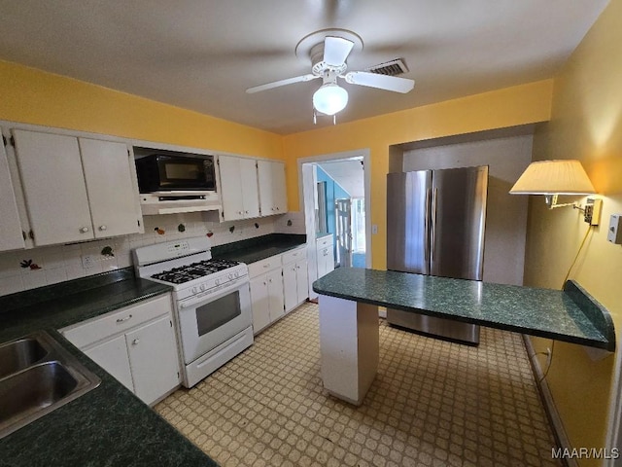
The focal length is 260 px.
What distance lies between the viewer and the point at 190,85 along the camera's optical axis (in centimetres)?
200

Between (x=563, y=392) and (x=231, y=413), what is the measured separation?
86.9 inches

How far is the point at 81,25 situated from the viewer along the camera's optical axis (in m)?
1.28

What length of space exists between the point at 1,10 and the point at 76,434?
1.77m

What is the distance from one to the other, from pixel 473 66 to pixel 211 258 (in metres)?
2.94

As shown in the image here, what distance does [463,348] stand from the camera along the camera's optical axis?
2572 mm

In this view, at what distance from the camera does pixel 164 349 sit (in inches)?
79.0

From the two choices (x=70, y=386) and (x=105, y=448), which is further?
(x=70, y=386)

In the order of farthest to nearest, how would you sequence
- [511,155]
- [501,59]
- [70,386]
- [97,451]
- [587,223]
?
[511,155] → [501,59] → [587,223] → [70,386] → [97,451]

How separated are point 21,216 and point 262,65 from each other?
1775mm

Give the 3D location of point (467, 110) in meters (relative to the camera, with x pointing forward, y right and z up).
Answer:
(2.46, 1.50, 1.17)

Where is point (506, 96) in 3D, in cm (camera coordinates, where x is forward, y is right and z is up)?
(228, 173, 121)

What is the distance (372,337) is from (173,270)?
194 centimetres

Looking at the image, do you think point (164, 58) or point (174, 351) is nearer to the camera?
point (164, 58)

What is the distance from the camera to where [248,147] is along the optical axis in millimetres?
3207

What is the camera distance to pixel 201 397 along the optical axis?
208 cm

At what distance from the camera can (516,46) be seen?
1623 millimetres

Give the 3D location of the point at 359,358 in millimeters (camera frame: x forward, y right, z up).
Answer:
(1848, 345, -895)

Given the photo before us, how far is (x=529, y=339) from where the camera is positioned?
252 cm

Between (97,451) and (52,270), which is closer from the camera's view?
(97,451)

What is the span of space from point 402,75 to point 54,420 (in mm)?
2624

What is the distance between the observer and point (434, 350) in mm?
2555

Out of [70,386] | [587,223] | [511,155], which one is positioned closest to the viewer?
[70,386]
